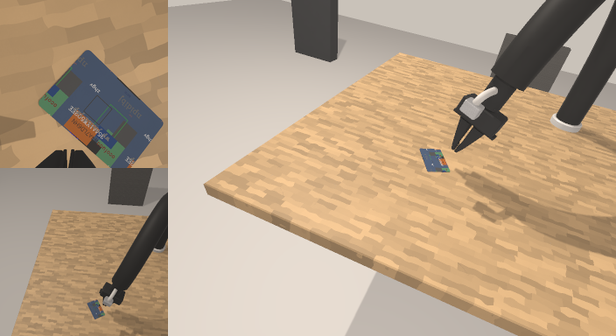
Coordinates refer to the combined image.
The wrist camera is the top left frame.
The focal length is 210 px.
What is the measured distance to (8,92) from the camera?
141 millimetres

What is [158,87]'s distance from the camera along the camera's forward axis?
0.542 feet

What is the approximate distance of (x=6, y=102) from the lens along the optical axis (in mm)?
141

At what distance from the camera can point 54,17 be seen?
0.147 metres

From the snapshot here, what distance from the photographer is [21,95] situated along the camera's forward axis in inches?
5.64

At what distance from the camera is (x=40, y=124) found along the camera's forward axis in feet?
0.479

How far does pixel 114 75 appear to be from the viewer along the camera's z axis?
15.6 centimetres

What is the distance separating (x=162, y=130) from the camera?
16.6 centimetres

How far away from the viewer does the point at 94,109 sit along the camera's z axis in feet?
0.503
